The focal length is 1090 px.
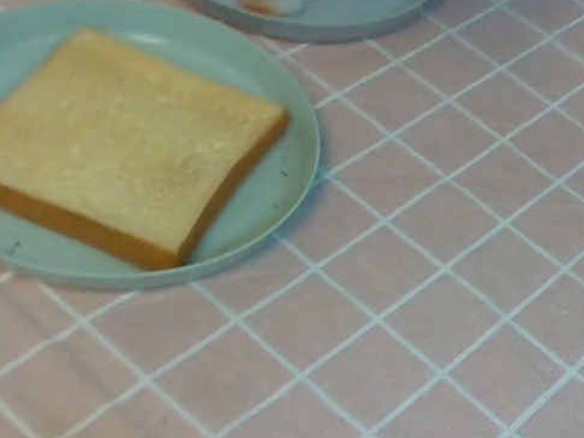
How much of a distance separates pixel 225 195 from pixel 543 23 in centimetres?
31.3

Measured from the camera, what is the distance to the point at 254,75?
2.083 feet

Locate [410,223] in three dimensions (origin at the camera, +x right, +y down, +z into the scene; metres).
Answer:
(0.063, 0.002, 0.590)

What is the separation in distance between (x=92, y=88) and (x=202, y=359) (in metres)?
0.159

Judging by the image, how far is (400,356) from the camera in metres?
0.522

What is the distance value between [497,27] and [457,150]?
14.2 cm

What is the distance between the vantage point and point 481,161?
0.637 meters

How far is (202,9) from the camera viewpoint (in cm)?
67.1

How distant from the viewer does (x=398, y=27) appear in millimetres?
715

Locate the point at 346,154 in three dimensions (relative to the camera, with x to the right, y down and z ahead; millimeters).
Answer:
(30, -37, 621)

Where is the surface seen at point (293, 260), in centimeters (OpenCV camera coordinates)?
(0.1, 2.1, 55.6)

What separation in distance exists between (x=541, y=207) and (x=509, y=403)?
0.148 meters

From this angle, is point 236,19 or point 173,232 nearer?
point 173,232

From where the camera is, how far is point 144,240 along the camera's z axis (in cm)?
51.5

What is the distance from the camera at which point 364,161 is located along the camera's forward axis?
618mm

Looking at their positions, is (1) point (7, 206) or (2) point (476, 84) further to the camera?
(2) point (476, 84)

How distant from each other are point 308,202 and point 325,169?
1.15 inches

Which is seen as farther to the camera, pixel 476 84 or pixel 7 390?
pixel 476 84

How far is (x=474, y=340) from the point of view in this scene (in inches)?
21.11

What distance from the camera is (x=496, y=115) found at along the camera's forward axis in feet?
2.202

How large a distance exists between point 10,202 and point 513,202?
10.44 inches
